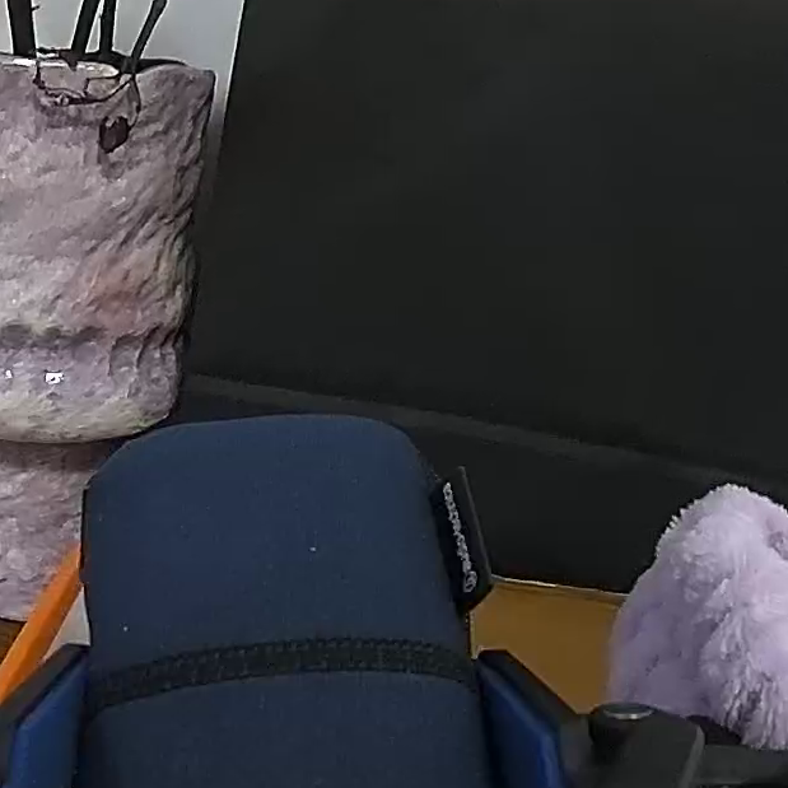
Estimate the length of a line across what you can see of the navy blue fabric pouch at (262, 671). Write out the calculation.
Real size ≈ 5.8 cm
Edges: (87, 673), (477, 670)
Size in pixels = √((477 - 87)² + (673 - 670)²) = 390 px
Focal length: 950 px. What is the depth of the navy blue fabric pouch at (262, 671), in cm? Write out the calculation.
Distance = focal length × real size / size in pixels = 950 × 5.8 / 390 = 14.1 cm
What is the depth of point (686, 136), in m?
0.31
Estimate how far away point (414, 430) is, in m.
0.36
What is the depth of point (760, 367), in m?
0.33
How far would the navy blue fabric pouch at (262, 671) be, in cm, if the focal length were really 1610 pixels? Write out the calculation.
Distance = focal length × real size / size in pixels = 1610 × 5.8 / 390 = 23.9 cm
